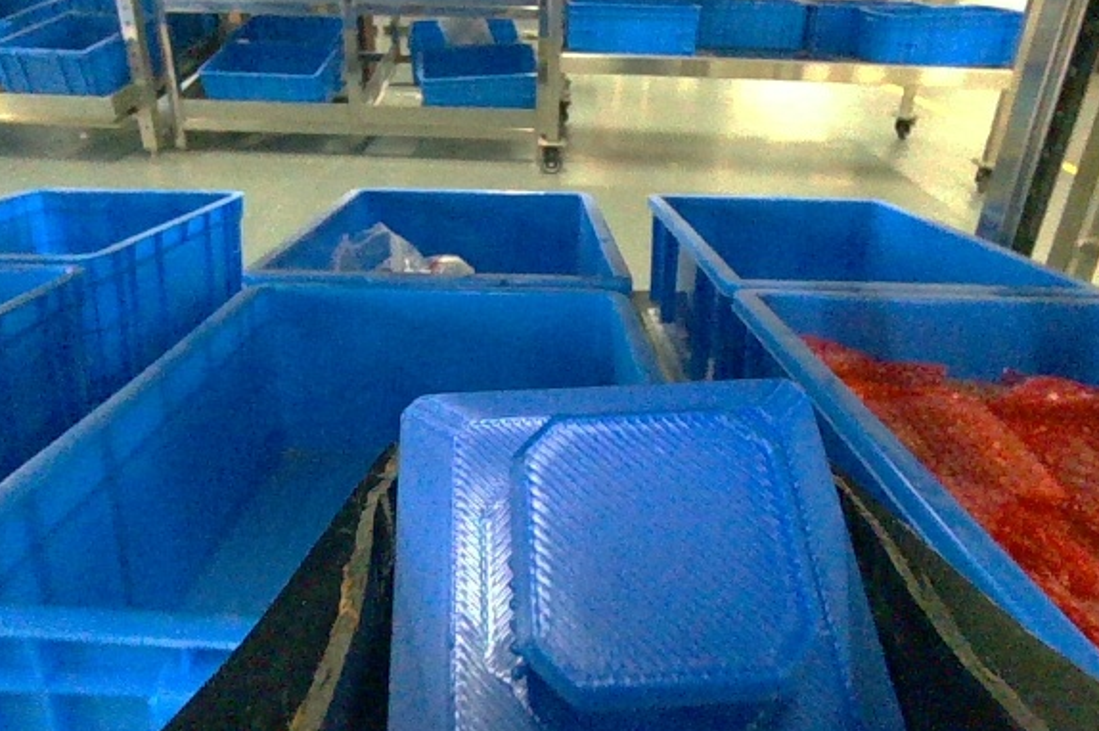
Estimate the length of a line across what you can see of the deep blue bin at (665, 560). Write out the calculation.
True size ~ 4.1 cm
Edges: (408, 560), (854, 560)
Size in pixels = 854 - 408 = 446 px
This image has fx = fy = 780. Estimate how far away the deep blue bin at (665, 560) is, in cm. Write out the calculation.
Distance from the camera = focal length * true size / size in pixels = 780 * 4.1 / 446 = 7.2 cm
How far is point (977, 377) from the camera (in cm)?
68.2
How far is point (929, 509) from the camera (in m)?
0.345
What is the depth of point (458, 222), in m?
1.110
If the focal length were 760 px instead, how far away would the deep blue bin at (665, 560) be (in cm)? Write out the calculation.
Distance from the camera = focal length * true size / size in pixels = 760 * 4.1 / 446 = 7.0 cm
